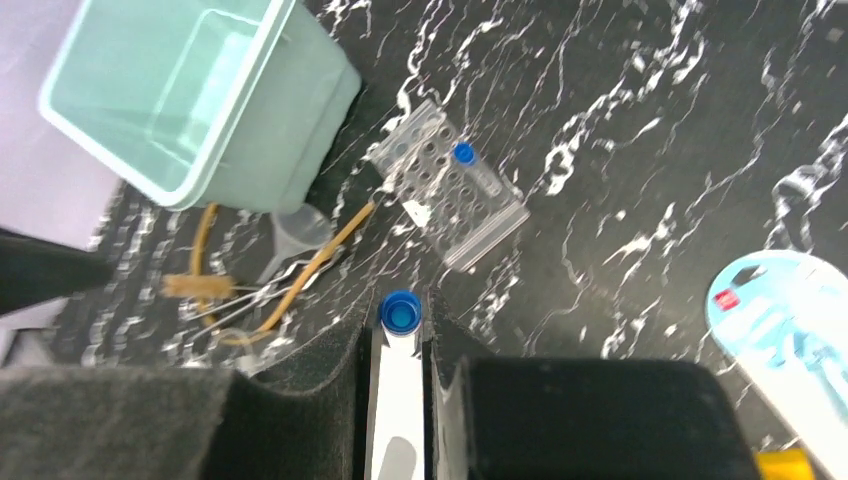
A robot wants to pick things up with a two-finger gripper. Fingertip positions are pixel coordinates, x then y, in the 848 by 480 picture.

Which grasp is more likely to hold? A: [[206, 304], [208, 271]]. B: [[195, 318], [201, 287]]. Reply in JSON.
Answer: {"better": "A", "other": "finger_hits_object"}

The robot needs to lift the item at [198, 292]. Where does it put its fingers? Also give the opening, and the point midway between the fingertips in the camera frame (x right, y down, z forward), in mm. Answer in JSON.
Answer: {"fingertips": [[206, 307], [211, 269]], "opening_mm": 43, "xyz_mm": [-250, 50, 499]}

